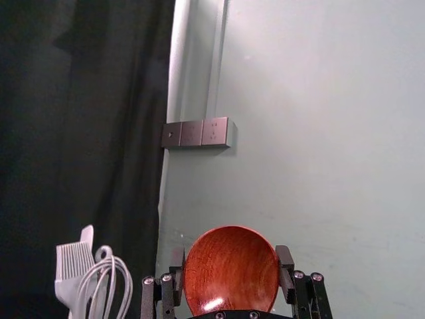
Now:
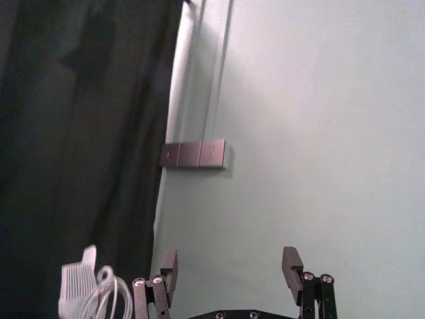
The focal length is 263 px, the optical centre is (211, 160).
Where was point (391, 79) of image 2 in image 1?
[405, 44]
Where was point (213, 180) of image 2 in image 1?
[217, 159]
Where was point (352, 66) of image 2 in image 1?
[361, 32]
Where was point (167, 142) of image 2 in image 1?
[168, 122]
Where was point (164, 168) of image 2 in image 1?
[166, 149]
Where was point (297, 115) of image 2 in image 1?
[303, 88]
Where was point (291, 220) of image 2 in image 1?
[298, 197]
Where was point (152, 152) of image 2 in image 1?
[153, 133]
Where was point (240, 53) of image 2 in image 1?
[241, 25]
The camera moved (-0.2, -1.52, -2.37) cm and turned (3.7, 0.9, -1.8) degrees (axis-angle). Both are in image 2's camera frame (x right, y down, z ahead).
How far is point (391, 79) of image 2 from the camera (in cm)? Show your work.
In image 1: (405, 44)
Lens distortion: small
With the camera's turn undone = (405, 44) rotated by (-3.7, -0.9, 1.8) degrees = (397, 71)
Disparity in y = 71 - 79 = -8 px, too small to triangulate
Depth ≈ 66.4 cm
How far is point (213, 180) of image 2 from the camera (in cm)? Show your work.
In image 1: (217, 159)
Lens distortion: small
With the camera's turn undone = (217, 159) rotated by (-3.7, -0.9, 1.8) degrees = (213, 176)
Disparity in y = 176 - 180 = -4 px, too small to triangulate
Depth ≈ 85.4 cm
